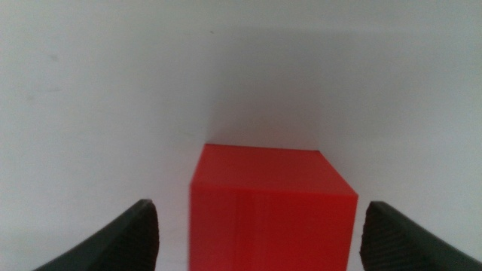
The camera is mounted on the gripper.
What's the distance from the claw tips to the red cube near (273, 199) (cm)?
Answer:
Close to 1.9 centimetres.
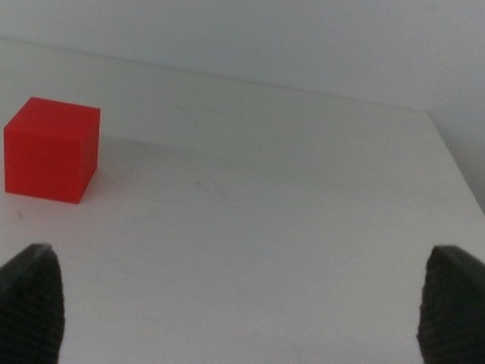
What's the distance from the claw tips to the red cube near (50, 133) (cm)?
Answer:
Close to 29.9 centimetres.
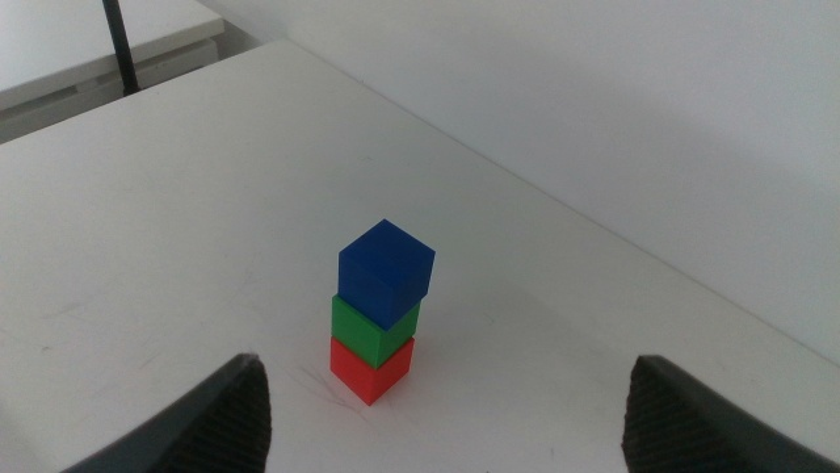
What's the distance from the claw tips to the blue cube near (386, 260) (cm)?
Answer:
Close to 29.6 centimetres.
